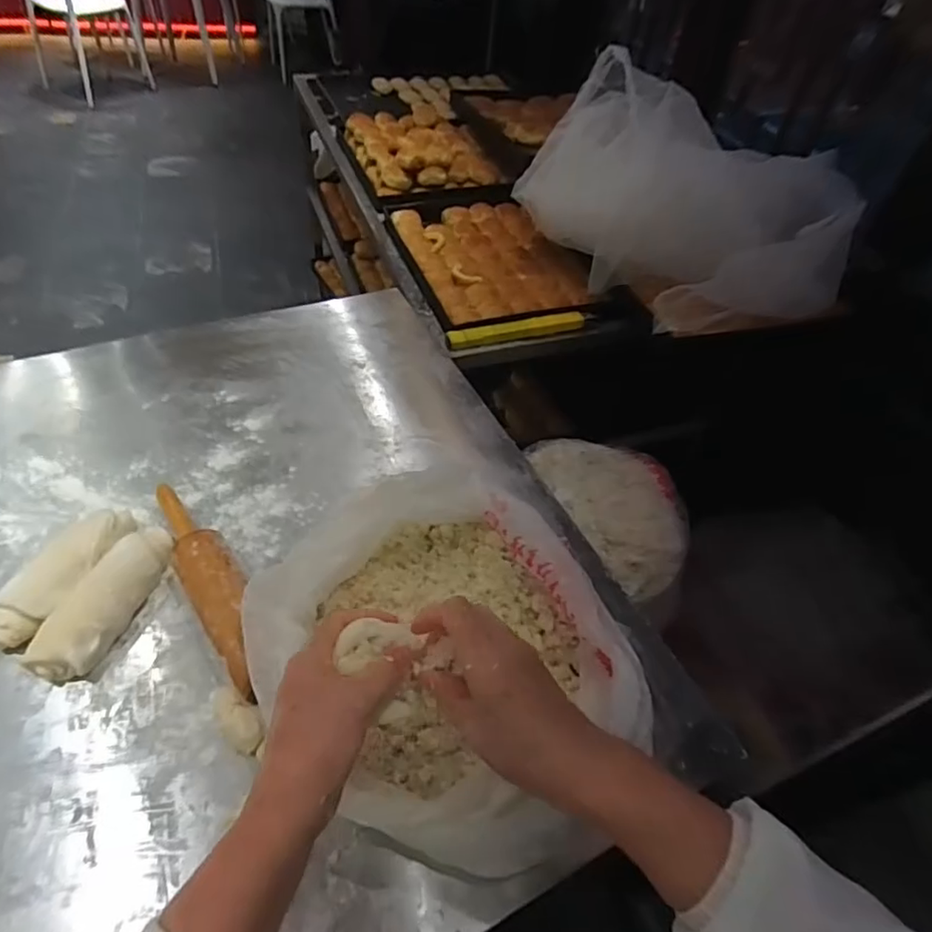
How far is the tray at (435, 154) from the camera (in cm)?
133.0
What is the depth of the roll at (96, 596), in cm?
52.8
